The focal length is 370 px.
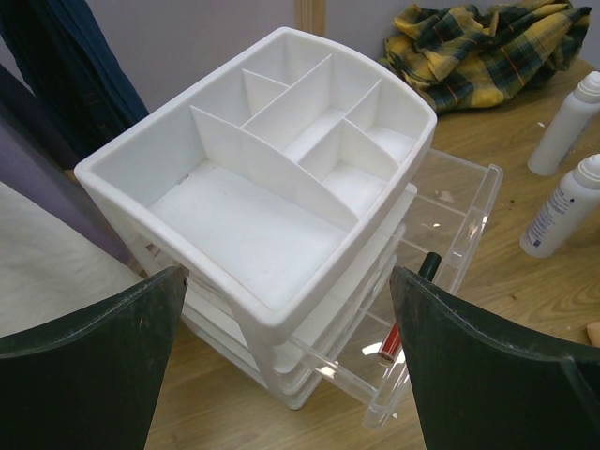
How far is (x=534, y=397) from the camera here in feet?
0.193

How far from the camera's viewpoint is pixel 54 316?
0.249 metres

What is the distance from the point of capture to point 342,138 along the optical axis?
0.298 m

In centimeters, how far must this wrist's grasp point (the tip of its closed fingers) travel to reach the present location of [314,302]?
9.5

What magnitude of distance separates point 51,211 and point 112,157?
0.089 m

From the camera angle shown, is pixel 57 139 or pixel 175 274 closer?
pixel 175 274

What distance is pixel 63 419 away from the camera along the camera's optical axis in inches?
2.97

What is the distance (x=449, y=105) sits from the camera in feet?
2.097

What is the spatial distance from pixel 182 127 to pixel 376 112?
0.170 metres

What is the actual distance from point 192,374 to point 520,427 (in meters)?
0.410

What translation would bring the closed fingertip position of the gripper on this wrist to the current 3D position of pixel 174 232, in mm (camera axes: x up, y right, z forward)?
(17, -67, 62)

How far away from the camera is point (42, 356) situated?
6.9 cm

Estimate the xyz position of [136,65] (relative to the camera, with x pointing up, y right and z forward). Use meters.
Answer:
(0.268, -0.271, 0.594)

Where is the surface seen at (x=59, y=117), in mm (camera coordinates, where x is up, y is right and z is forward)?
(89, -193, 288)

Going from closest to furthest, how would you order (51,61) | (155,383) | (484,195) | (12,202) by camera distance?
1. (155,383)
2. (12,202)
3. (51,61)
4. (484,195)

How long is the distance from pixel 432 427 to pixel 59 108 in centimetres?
32.2

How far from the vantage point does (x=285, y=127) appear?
31.2 centimetres

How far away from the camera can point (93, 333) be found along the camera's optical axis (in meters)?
0.086

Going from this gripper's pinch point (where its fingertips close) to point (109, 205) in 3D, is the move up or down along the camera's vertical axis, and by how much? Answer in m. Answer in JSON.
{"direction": "up", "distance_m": 0.034}

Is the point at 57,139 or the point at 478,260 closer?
the point at 57,139

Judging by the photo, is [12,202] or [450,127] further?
[450,127]

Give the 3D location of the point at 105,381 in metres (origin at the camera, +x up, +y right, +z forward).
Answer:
(-0.038, -0.049, 0.091)

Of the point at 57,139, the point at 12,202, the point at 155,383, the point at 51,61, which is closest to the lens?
the point at 155,383

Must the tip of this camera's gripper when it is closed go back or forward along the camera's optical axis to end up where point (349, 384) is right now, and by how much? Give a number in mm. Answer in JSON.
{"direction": "forward", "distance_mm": 82}

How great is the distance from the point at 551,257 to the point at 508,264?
6.1 cm

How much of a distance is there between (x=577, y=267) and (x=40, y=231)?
578 mm

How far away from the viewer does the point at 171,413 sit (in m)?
0.392
